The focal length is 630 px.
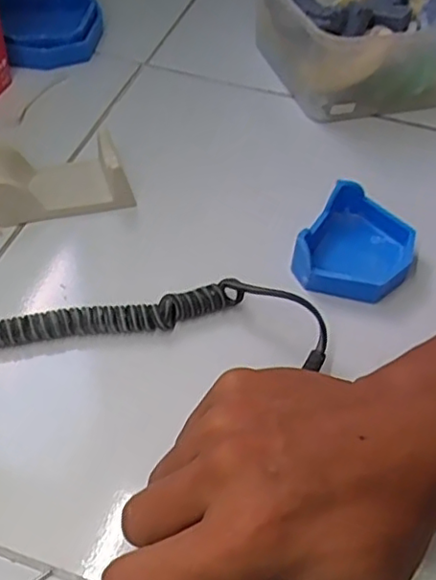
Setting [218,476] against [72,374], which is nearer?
[218,476]

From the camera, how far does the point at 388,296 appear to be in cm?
38.1

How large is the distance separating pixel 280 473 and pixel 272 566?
0.03m

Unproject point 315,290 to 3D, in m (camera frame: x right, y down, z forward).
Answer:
(0.059, 0.001, 0.380)

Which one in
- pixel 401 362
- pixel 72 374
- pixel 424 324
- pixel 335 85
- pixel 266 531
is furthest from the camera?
pixel 335 85

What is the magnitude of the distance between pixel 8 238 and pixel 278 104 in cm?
24.3

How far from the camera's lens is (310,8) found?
50.4 centimetres

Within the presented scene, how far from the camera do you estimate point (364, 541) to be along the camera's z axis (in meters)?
0.21

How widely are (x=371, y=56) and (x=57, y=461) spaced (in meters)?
0.35

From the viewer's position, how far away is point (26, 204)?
1.292 ft

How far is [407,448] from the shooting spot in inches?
9.43

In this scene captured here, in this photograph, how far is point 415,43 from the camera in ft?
1.51

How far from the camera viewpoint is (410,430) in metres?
0.24

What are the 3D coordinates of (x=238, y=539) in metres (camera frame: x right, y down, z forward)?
(0.007, 0.084, 0.207)

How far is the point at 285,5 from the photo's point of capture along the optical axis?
47.0 cm

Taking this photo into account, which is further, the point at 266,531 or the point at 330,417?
the point at 330,417

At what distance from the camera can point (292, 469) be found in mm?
223

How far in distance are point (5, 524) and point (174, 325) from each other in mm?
137

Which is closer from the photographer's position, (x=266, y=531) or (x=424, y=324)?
(x=266, y=531)

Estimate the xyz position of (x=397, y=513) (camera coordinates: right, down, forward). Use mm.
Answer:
(65, 81, 226)

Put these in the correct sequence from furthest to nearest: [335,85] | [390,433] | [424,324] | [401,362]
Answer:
[335,85] > [424,324] > [401,362] > [390,433]

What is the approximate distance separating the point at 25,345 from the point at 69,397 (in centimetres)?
4.1
